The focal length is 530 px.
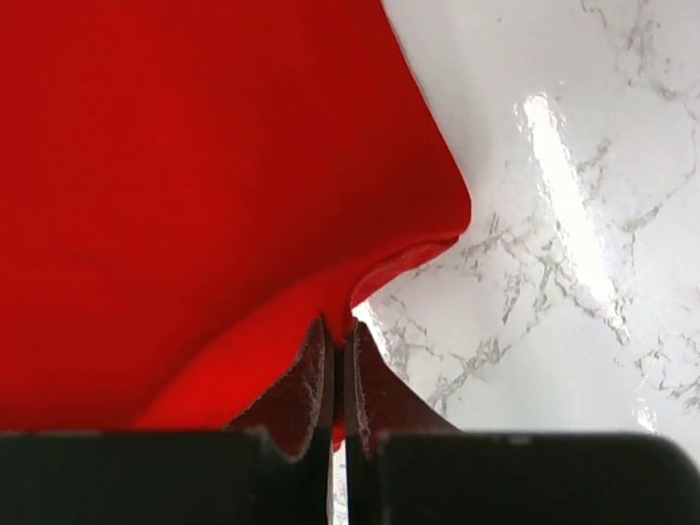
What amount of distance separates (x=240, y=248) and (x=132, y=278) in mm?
68

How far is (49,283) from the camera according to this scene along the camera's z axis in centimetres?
29.7

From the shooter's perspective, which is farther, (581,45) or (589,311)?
(589,311)

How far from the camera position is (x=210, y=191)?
10.09 inches

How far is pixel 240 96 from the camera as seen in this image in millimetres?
235

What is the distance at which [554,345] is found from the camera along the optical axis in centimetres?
24.9

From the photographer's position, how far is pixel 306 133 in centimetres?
23.6

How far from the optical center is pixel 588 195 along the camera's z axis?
221mm

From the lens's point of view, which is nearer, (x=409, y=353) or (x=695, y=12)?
(x=695, y=12)

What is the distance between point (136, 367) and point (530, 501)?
30.9 centimetres

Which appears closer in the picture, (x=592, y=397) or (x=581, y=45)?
(x=581, y=45)

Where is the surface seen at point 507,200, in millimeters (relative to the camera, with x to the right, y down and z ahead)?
(68, -27, 228)

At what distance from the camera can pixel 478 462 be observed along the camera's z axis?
1.29 inches

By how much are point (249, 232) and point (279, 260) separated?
0.79 inches

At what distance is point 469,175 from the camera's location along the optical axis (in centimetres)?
22.8

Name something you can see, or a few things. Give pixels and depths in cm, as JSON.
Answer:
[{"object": "cloth", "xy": [163, 149], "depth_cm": 25.2}]

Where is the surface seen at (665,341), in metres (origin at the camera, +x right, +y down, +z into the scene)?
(0.142, 0.036, 0.237)

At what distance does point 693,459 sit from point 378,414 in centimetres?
24.8
